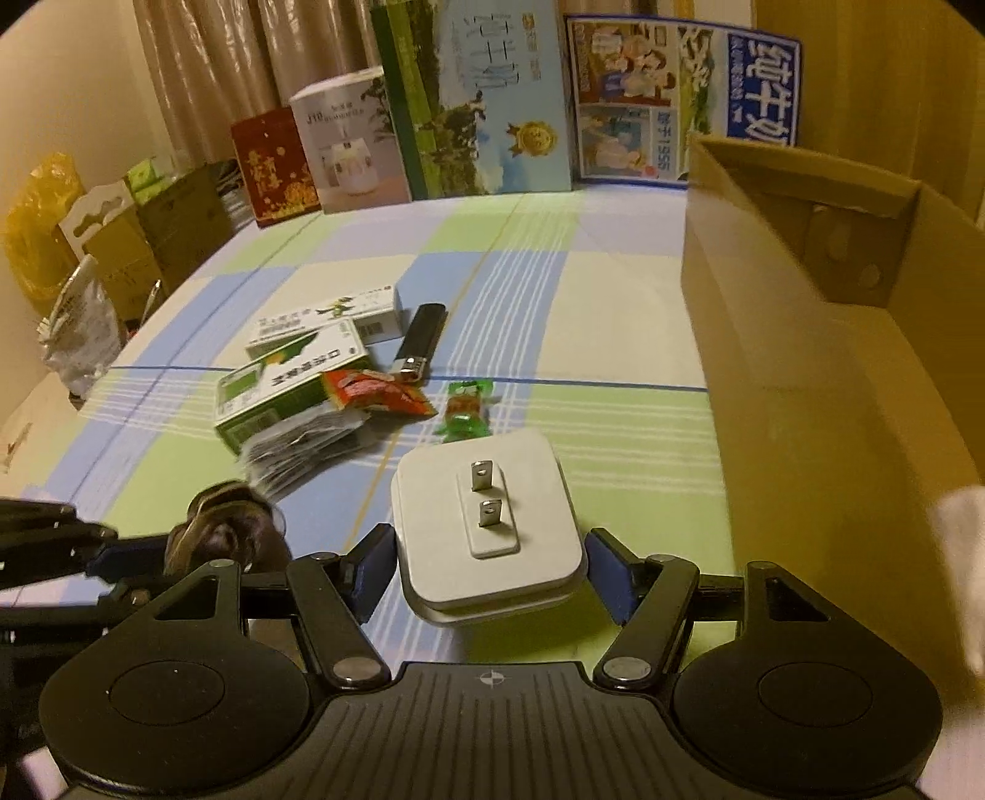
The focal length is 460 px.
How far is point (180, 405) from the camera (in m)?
0.33
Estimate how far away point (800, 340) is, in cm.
11.9
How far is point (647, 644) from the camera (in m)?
0.06
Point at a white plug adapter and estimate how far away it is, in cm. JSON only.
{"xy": [484, 517], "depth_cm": 12.6}
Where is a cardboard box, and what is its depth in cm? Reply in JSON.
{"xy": [278, 384], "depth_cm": 27.7}
